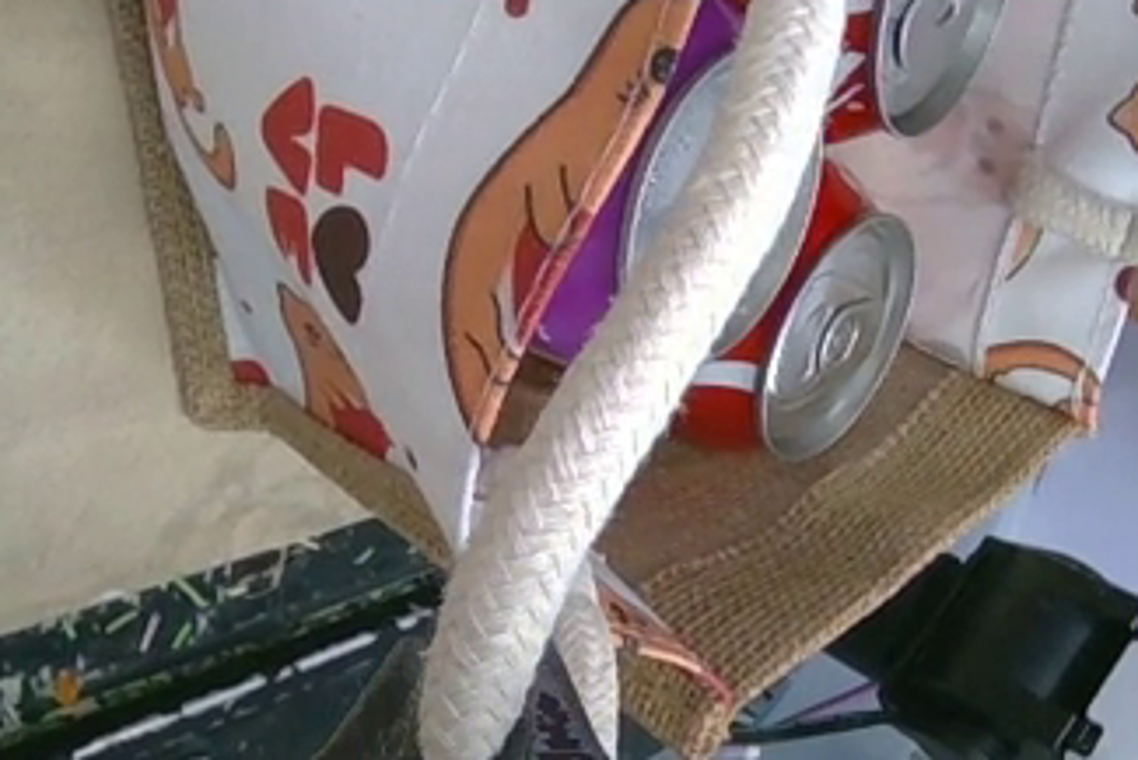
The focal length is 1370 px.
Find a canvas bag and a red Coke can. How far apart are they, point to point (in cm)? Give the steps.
Canvas bag: at (379, 40), depth ≈ 17.2 cm
Red Coke can: at (793, 387), depth ≈ 27.2 cm
Offset in the image plane ≈ 8.0 cm
Depth offset = 27.2 − 17.2 = 10.0 cm
Total distance = √(offset in the image plane² + depth offset²) = √(8.0² + 10.0²) = 12.8 cm
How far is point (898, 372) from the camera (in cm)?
30.5
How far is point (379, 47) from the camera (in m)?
0.173
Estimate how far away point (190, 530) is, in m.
0.330
